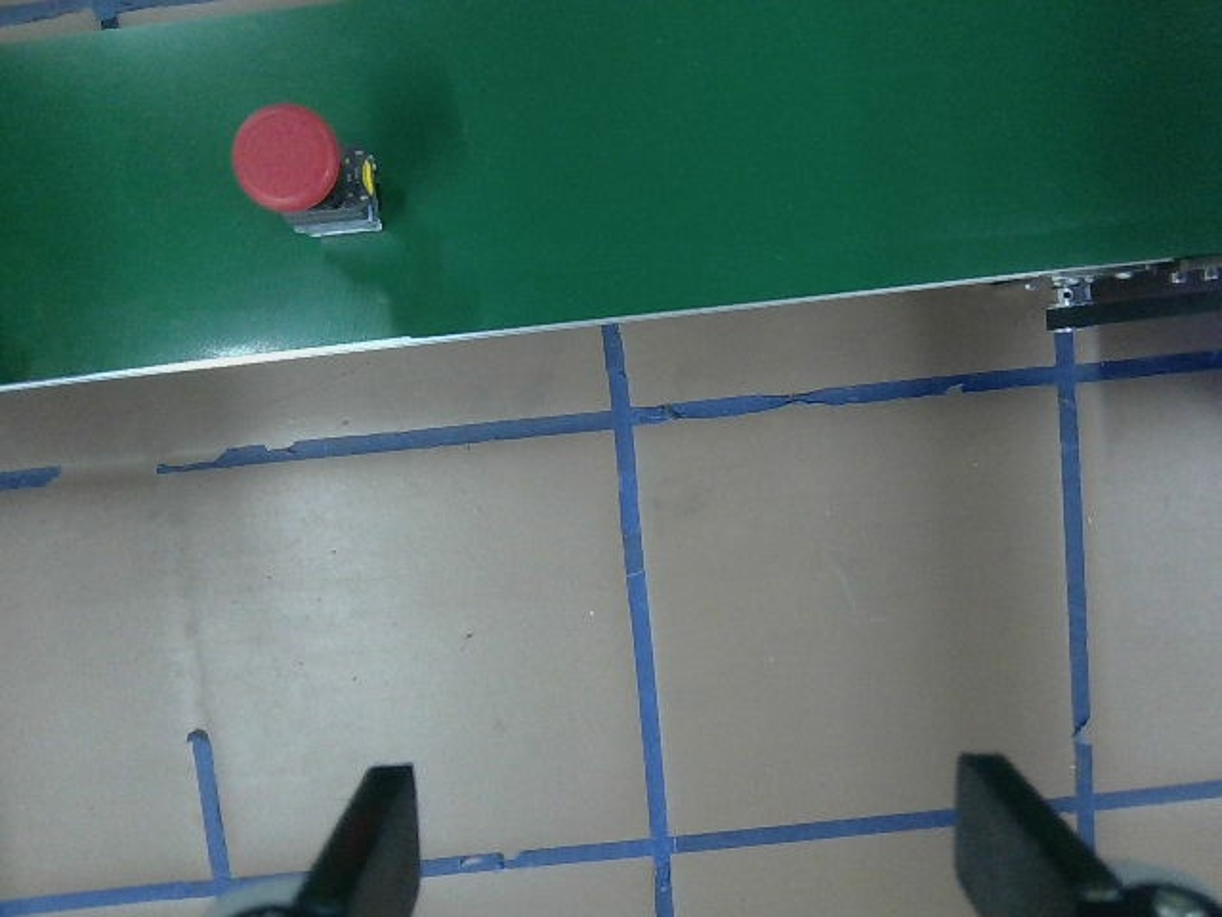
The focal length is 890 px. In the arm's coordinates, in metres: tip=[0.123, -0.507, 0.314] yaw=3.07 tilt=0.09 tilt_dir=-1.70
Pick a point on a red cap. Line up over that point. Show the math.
Red cap: at (287, 151)
Going straight down, the gripper lands at: (637, 551)
Error right in the image ≈ -0.132 m
Error up in the image ≈ 0.173 m
Image right, in the arm's axes = (cos(yaw), sin(yaw)) = (cos(3.07), sin(3.07)) = (-0.997, 0.072)
Image up, in the arm's axes = (-sin(yaw), cos(yaw)) = (-0.072, -0.997)
Move = error right × image right + error up × image up = -0.132 × (-0.997, 0.072) + 0.173 × (-0.072, -0.997) = (0.119, -0.182) m
New position = tip + move = (0.123, -0.507) + (0.119, -0.182) = (0.242, -0.689) m
Length of the move = √(0.119² + (-0.182)²) = 0.217 m
Lined up to begin with (within 0.02 m)? 0.217 ≥ 0.02, so no
